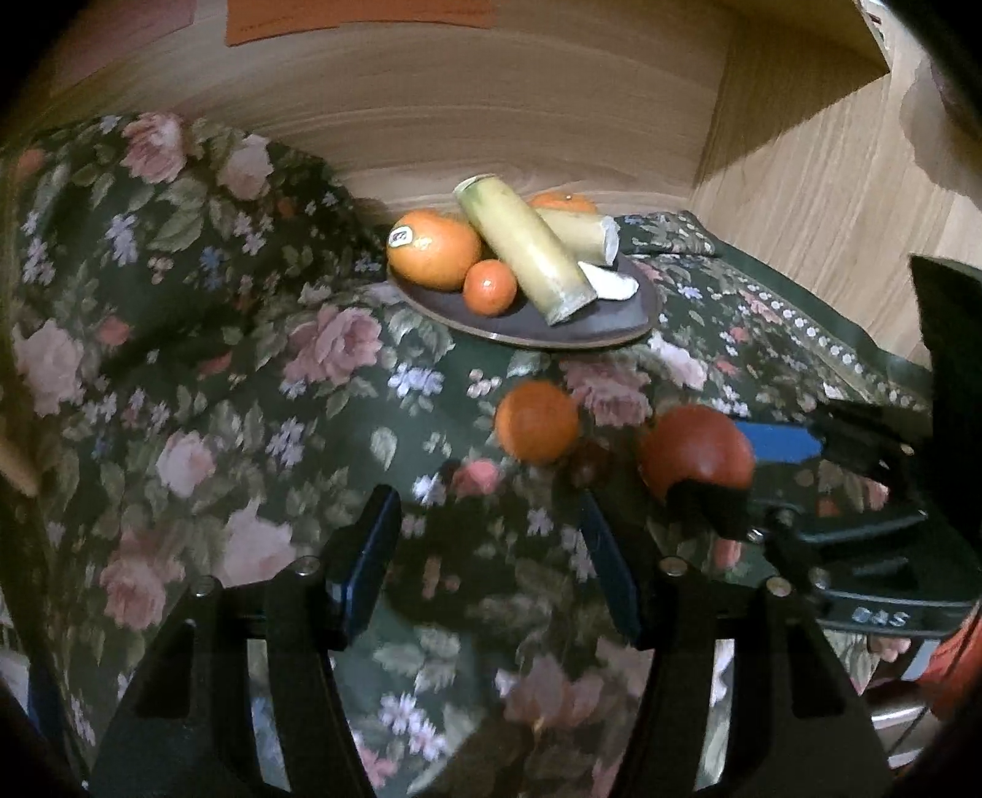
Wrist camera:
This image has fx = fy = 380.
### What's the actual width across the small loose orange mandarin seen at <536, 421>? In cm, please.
~3.7 centimetres

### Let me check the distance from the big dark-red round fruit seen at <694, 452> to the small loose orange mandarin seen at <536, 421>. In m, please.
~0.066 metres

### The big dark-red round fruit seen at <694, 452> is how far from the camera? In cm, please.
~12.9 centimetres

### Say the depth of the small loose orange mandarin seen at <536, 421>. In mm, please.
~155 millimetres

